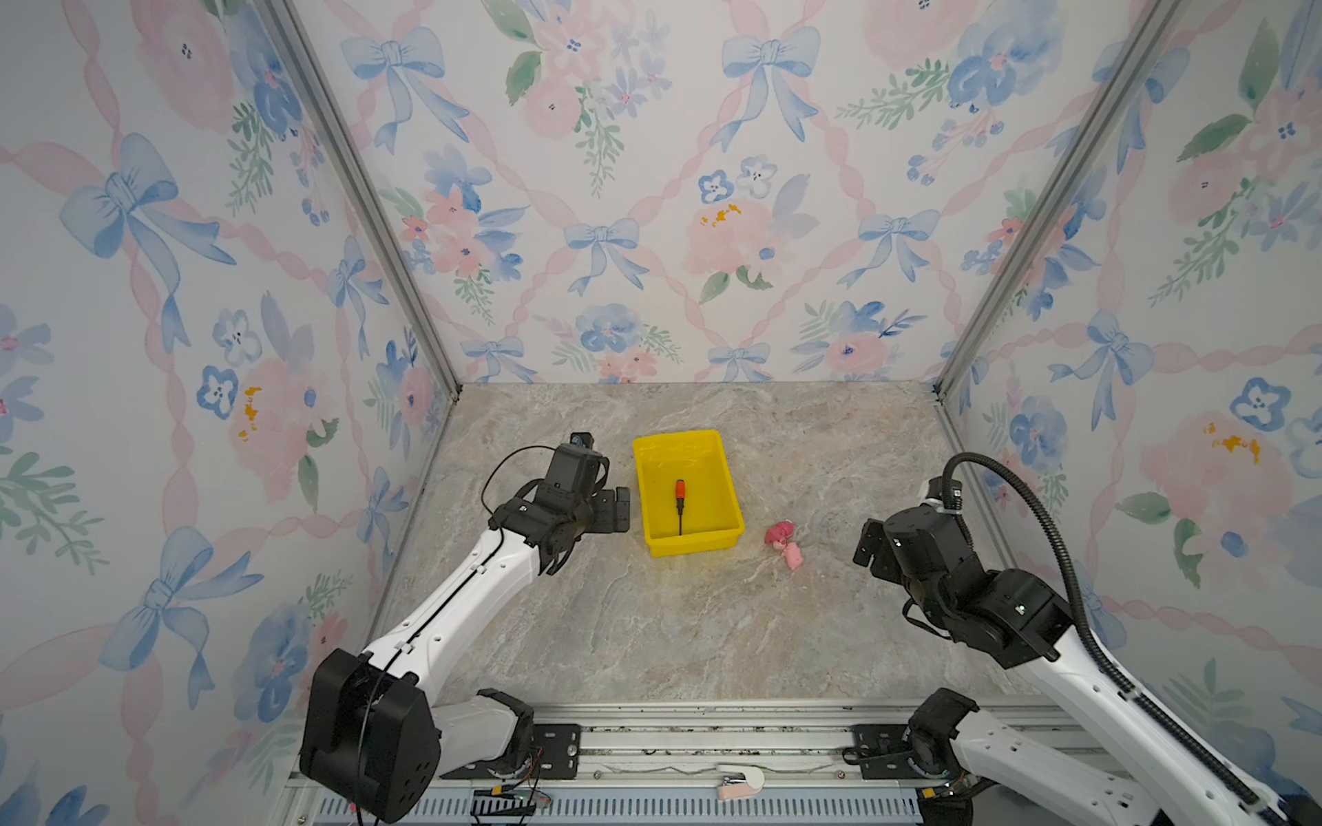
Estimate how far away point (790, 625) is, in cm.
87.7
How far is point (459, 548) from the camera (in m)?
0.96
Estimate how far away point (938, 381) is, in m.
1.24
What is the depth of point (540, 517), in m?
0.58
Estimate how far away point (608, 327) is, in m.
1.14
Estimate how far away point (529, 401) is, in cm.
119.9
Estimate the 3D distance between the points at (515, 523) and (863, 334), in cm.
90.3
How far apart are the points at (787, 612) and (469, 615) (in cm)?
58.5
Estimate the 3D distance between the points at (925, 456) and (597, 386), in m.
0.75
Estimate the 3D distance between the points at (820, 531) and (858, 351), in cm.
45.4
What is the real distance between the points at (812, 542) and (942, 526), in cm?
46.4
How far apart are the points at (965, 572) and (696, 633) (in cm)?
47.1
